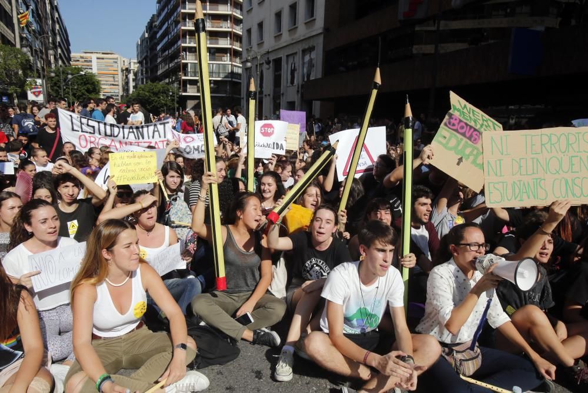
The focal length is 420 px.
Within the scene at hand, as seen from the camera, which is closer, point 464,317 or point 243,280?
point 464,317

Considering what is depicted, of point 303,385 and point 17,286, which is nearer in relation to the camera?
point 17,286

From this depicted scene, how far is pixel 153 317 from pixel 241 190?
153 cm

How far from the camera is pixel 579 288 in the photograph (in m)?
3.25

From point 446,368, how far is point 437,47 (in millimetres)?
12376

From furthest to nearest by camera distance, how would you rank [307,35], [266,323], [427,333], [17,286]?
[307,35] → [266,323] → [427,333] → [17,286]

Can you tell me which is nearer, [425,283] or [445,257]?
[445,257]

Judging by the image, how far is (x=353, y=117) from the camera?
76.1 ft

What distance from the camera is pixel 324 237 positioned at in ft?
12.3

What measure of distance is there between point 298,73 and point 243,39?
36.5ft

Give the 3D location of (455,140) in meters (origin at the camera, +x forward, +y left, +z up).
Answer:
(3.98, -1.53, 0.53)

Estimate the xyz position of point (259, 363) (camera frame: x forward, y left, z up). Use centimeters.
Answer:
(337, 27, -134)

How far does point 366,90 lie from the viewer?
20.9 meters

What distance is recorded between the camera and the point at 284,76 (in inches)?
1254

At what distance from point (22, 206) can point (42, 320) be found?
3.04 ft

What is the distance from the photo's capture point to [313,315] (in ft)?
11.9

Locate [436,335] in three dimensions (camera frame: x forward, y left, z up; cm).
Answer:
(303, -102, -100)

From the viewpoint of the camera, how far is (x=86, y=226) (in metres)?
4.34

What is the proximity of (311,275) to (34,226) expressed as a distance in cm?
229

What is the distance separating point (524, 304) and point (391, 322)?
1123 mm

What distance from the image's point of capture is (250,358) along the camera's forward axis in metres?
3.44

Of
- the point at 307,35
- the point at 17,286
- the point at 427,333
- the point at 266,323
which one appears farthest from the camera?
the point at 307,35

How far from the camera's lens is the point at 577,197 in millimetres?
3336
